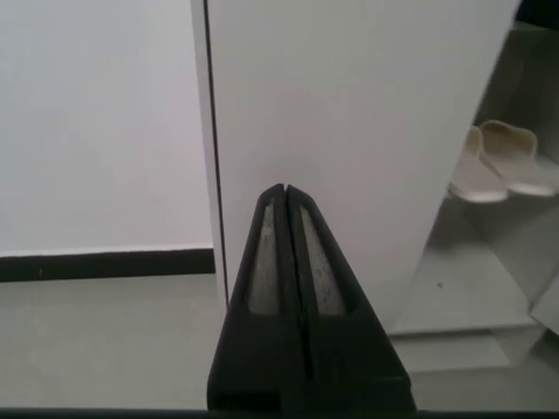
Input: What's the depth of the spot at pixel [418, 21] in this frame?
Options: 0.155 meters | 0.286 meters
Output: 0.286 meters
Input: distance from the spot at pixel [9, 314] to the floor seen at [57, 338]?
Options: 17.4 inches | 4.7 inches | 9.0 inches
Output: 4.7 inches
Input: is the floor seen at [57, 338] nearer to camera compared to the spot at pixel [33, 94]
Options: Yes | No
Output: No
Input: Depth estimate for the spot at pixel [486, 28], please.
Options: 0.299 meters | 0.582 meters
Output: 0.299 meters
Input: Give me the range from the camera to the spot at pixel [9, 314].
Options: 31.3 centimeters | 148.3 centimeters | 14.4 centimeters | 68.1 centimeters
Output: 68.1 centimeters
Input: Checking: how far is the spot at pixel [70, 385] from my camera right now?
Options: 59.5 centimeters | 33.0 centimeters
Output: 59.5 centimeters
